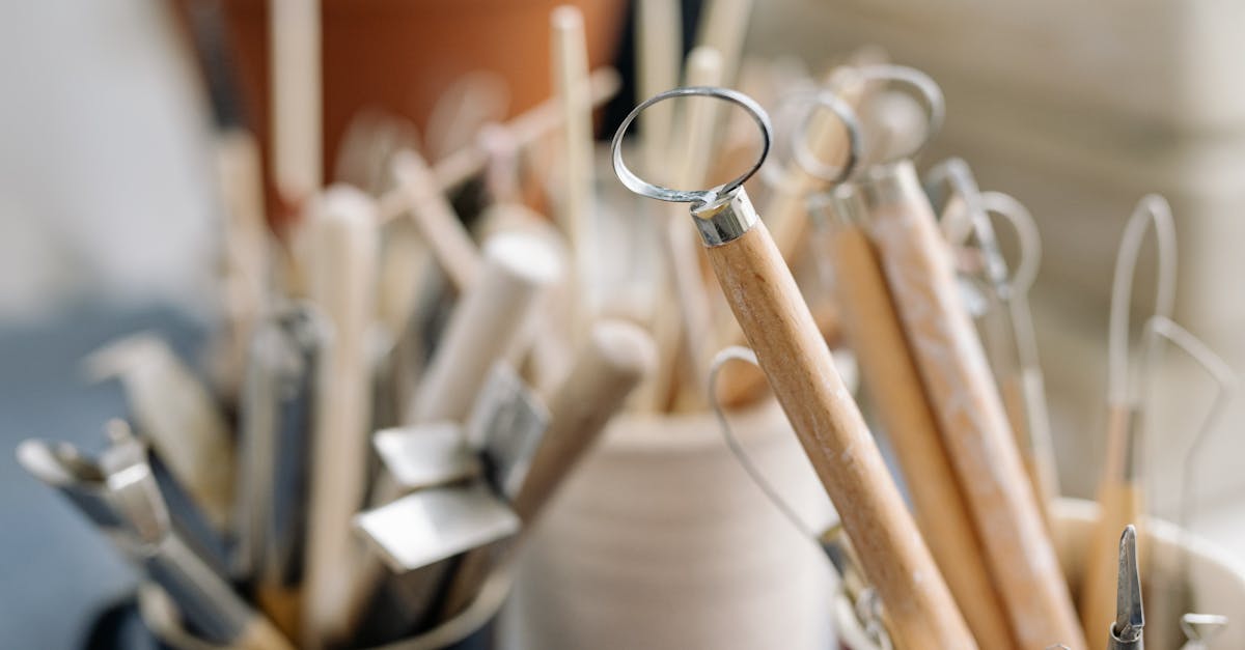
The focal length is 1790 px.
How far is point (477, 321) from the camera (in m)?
0.52
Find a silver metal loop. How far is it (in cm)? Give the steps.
Position in the image: (691, 193)
Endpoints: (617, 175), (768, 118)
Apparent span = √((768 − 617)² + (175 − 118)²) = 161 px
True span ≈ 3.4 cm
Distance = focal length × true span ÷ apparent span = 1790 × 3.4 ÷ 161 = 37.8 cm
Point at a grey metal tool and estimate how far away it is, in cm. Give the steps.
Position in the image: (276, 444)
Endpoints: (264, 583), (292, 304)
Apparent span = √((292 − 264)² + (583 − 304)²) = 280 px
True span ≈ 8.8 cm
Distance = focal length × true span ÷ apparent span = 1790 × 8.8 ÷ 280 = 56.3 cm
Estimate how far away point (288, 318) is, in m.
0.54
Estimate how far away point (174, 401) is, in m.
0.61
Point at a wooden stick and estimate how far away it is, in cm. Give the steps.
Position in the image: (338, 403)
Endpoints: (328, 643), (347, 187)
Apparent span = √((347 − 328)² + (643 − 187)²) = 456 px
True span ≈ 14.3 cm
Distance = focal length × true span ÷ apparent span = 1790 × 14.3 ÷ 456 = 56.1 cm
